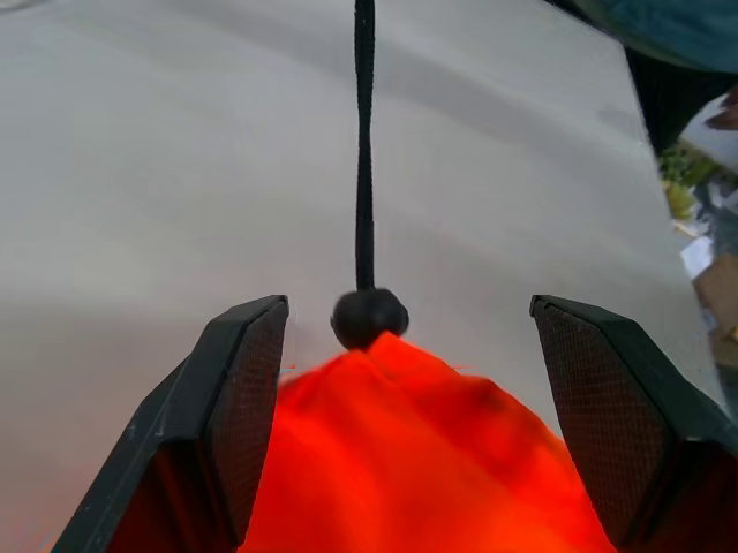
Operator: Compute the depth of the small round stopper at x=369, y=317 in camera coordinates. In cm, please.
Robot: 10.9 centimetres
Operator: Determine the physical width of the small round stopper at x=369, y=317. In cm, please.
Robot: 1.8 centimetres
